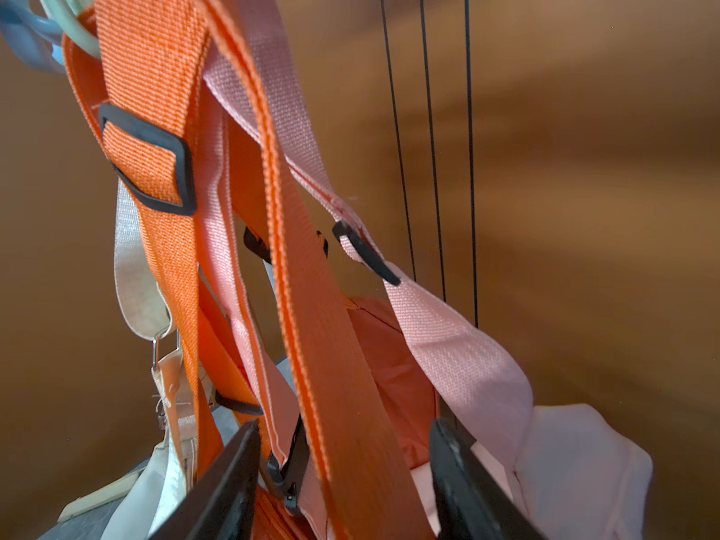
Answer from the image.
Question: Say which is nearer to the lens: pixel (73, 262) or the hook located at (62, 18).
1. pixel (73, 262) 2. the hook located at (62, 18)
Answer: 2. the hook located at (62, 18)

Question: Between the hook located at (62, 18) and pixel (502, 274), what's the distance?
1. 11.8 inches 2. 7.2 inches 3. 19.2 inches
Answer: 1. 11.8 inches

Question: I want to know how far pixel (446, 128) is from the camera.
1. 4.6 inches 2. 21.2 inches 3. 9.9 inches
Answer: 3. 9.9 inches

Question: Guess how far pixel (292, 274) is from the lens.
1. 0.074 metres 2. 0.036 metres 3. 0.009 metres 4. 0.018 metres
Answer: 1. 0.074 metres

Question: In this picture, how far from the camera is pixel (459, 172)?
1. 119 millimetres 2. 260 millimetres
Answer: 2. 260 millimetres

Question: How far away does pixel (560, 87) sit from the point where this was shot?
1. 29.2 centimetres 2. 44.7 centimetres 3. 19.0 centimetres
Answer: 3. 19.0 centimetres

